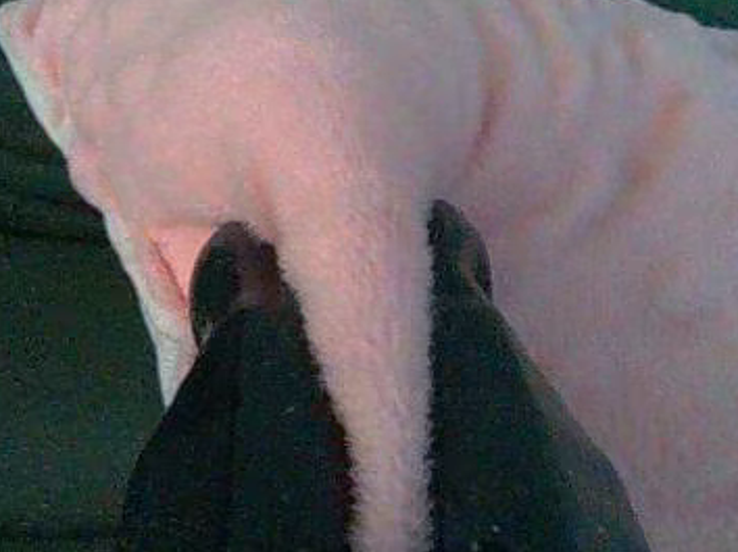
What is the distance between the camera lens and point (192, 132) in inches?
3.69

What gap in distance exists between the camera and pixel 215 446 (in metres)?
0.063

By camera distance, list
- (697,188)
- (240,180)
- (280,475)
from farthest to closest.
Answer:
1. (697,188)
2. (240,180)
3. (280,475)

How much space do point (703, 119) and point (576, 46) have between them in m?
0.025

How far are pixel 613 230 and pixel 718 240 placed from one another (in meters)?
0.017

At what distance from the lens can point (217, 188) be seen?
8.9 centimetres

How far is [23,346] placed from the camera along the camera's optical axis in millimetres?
524

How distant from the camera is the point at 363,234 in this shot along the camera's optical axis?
71 millimetres

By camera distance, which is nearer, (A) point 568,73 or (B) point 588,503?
(B) point 588,503

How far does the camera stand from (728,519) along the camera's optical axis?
0.101m

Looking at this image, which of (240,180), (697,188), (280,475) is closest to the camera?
(280,475)

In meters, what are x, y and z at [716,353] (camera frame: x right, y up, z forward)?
(0.046, -0.010, 0.120)

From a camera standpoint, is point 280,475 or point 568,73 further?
point 568,73

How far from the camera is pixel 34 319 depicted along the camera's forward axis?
53.9cm

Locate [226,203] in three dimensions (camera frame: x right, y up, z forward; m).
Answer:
(-0.015, 0.008, 0.087)

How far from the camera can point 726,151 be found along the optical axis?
0.477 feet

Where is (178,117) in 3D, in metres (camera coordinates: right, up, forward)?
(-0.022, 0.019, 0.097)

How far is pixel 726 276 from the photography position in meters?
0.131

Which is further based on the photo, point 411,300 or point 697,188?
point 697,188

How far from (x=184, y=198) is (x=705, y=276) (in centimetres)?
7.7

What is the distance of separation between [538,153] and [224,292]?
2.80 inches
